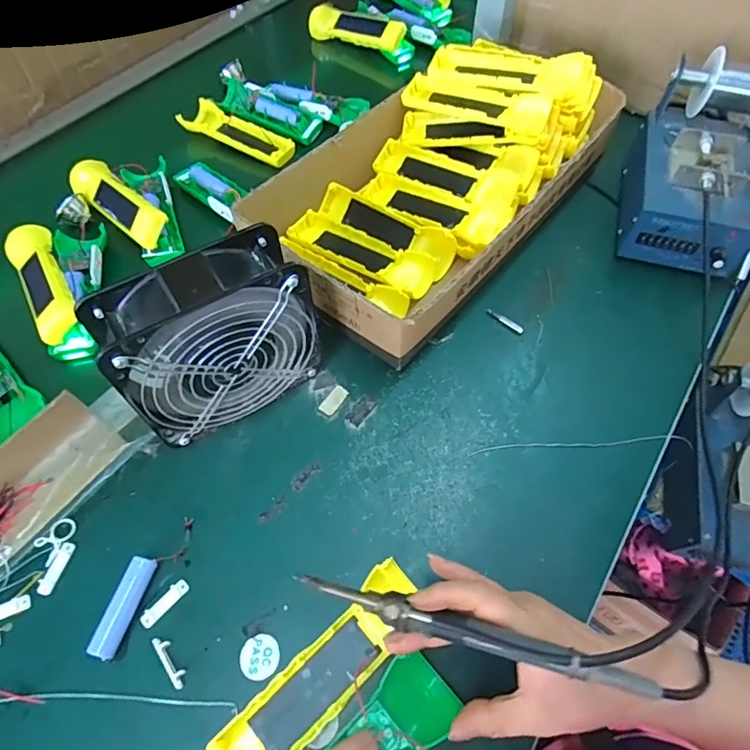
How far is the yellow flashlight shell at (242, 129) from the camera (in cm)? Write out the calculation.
Endpoints: (178, 113), (283, 165)
Actual size ~ 15.9 cm
Apparent size = sqrt((283 - 178)**2 + (165 - 113)**2) = 117 px
Focal length ~ 490 px
Distance from the camera = focal length * actual size / apparent size = 490 * 15.9 / 117 = 66.6 cm
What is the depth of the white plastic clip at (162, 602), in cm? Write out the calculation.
Endpoints: (141, 625), (186, 581)
Actual size ~ 4.6 cm
Apparent size = sqrt((186 - 141)**2 + (625 - 581)**2) = 63 px
Distance from the camera = focal length * actual size / apparent size = 490 * 4.6 / 63 = 35.8 cm
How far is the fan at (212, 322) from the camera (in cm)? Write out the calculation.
Endpoints: (100, 372), (309, 281)
Actual size ~ 18.2 cm
Apparent size = sqrt((309 - 100)**2 + (372 - 281)**2) = 228 px
Distance from the camera = focal length * actual size / apparent size = 490 * 18.2 / 228 = 39.1 cm
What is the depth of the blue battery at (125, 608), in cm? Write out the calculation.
Endpoints: (148, 558), (97, 659)
Actual size ~ 8.2 cm
Apparent size = sqrt((148 - 97)**2 + (659 - 558)**2) = 113 px
Distance from the camera = focal length * actual size / apparent size = 490 * 8.2 / 113 = 35.6 cm
